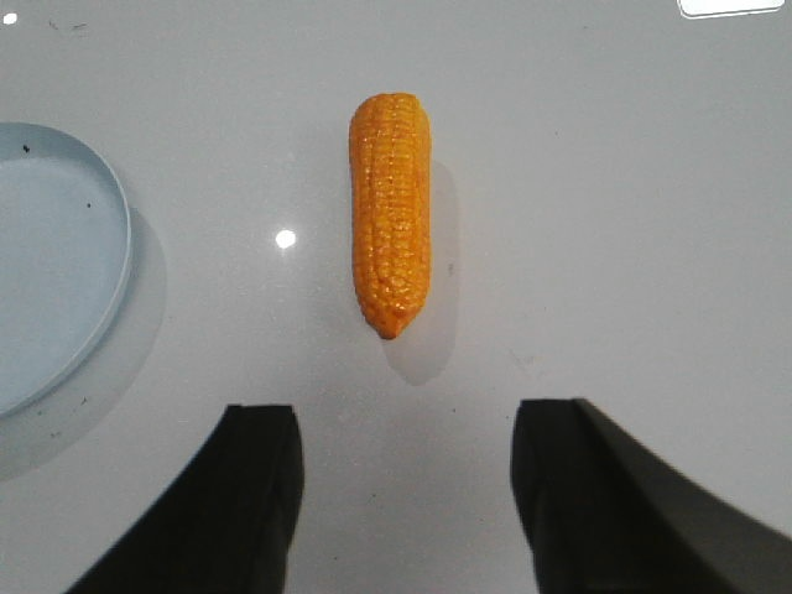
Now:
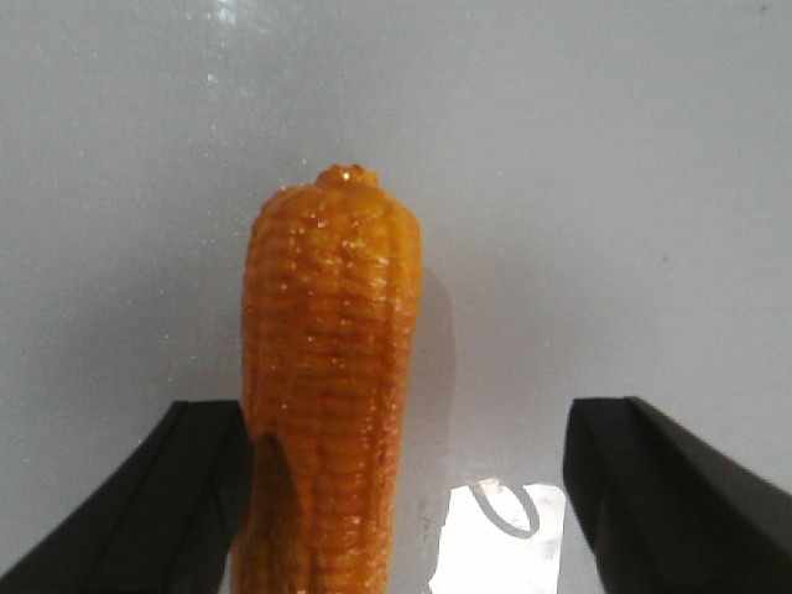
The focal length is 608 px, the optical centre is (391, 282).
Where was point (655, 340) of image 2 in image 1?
[563, 169]
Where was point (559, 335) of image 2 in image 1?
[512, 174]
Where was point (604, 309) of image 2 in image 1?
[533, 159]
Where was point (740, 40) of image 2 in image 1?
[580, 42]
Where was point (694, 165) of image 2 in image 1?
[568, 93]
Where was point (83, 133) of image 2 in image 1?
[263, 124]
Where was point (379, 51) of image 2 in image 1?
[402, 73]
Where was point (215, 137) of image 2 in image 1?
[326, 117]
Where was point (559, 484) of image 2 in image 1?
[524, 240]
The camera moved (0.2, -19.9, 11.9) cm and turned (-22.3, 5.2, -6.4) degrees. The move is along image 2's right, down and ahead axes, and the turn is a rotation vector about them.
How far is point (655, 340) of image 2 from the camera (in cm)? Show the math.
Same point in image 1: (563, 169)
Lens distortion: small
Without the rotation = (563, 169) rotated by (22.3, -5.2, 6.4) degrees = (554, -82)
Shift in y = -82 - 340 = -422 px
Pixels from centre = -82 - 282 = -364 px
Depth = (focal length · move down - pixels from centre · move ahead) / shift = (608 · (-19.9) - (-364) · 11.9) / (-422) = (-12099.2 - (-4331.6)) / (-422) = -7767.6 / (-422) = 18.4 cm
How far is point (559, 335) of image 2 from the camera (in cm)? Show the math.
Same point in image 1: (512, 174)
Lens distortion: small
Without the rotation = (512, 174) rotated by (22.3, -5.2, 6.4) degrees = (497, -84)
Shift in y = -84 - 335 = -419 px
Pixels from centre = -84 - 282 = -366 px
Depth = (focal length · move down - pixels from centre · move ahead) / shift = (608 · (-19.9) - (-366) · 11.9) / (-419) = (-12099.2 - (-4355.4)) / (-419) = -7743.8 / (-419) = 18.5 cm
